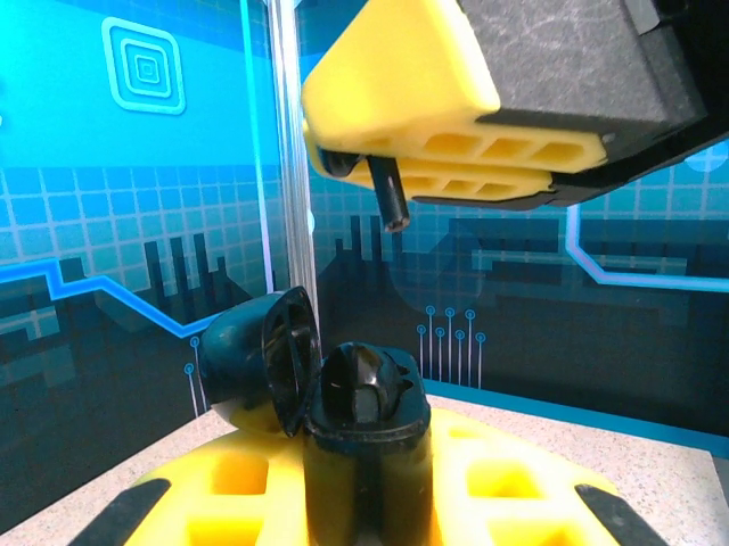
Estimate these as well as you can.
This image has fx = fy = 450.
Q1. From this vantage point, how far off is point (30, 49), in inches?
A1. 19.6 inches.

Q2. How much greater is the camera distance to point (578, 325) than to point (89, 345), in inches?
A2. 4.3 inches.

Q3. Is point (56, 44) out past 8 inches from the camera?
A3. Yes.

Q4. What's the camera's distance to point (289, 276), in inches?
A4. 35.6 inches.

